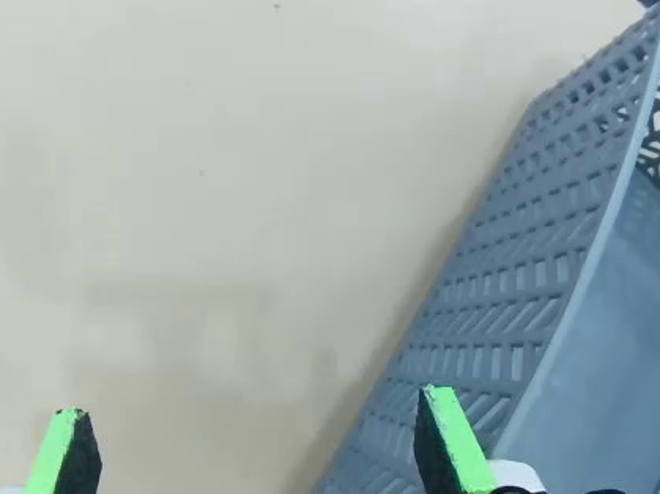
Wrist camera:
Q: Camera distance of the point at (145,195)?
A: About 24.5 cm
Q: Camera distance of the point at (358,22)?
A: About 28.8 cm
Q: Camera distance of the point at (476,337)?
A: About 19.9 cm
Q: Camera distance of the point at (296,298)?
A: About 25.7 cm
Q: Camera distance of the point at (24,458)?
A: About 21.3 cm
Q: Camera distance of the point at (229,263)?
A: About 25.1 cm
